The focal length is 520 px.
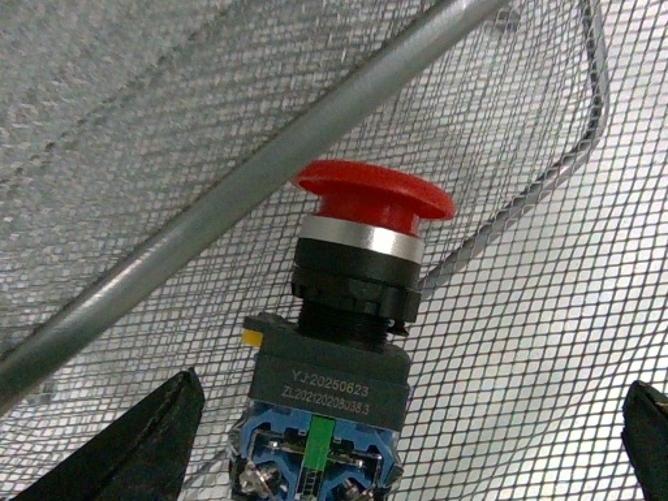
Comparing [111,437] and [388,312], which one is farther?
[388,312]

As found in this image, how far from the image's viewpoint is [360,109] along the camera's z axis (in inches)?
3.64

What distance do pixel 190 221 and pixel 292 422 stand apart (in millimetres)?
44

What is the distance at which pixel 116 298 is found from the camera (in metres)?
0.10

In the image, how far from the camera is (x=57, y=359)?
96 millimetres

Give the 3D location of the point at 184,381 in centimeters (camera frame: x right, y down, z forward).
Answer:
(-2.7, 2.4, 9.3)

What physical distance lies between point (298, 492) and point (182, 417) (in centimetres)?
2.9

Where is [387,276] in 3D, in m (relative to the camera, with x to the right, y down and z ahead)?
(0.011, 0.005, 0.104)

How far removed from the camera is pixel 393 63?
90mm

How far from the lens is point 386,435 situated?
0.346 feet

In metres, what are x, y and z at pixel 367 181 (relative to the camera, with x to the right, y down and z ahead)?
(0.007, -0.013, 0.101)

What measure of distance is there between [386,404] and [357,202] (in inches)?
1.58

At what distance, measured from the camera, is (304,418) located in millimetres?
104

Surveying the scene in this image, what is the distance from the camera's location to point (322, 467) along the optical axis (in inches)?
4.02

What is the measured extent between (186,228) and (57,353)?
1.29 inches

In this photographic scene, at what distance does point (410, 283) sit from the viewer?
0.352 feet

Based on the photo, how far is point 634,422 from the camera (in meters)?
0.09

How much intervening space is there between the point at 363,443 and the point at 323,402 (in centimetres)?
1.1

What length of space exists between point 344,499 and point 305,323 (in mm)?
36
